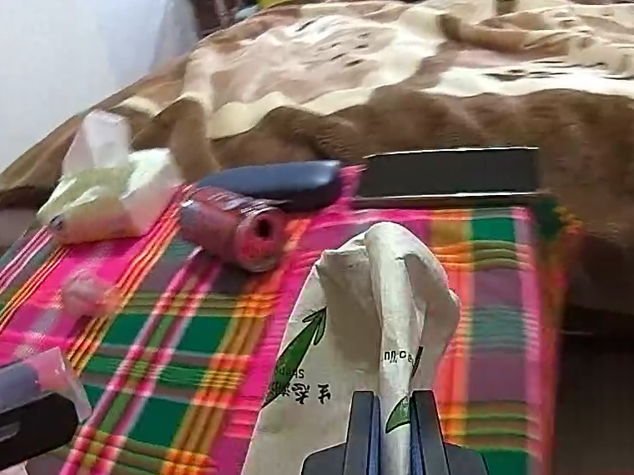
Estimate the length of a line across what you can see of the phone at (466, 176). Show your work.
Actual size ≈ 14.9 cm
Opposite edges: (359, 178), (538, 175)
Apparent size = √((538 - 359)² + (178 - 175)²) = 179 px
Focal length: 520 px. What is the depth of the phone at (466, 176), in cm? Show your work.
Distance from the camera = focal length × actual size / apparent size = 520 × 14.9 / 179 = 43.3 cm
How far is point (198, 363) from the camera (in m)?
0.309
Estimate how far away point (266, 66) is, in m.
0.989
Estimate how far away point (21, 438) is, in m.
0.124
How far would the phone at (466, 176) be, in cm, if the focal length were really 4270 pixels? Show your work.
Distance from the camera = focal length × actual size / apparent size = 4270 × 14.9 / 179 = 355.4 cm
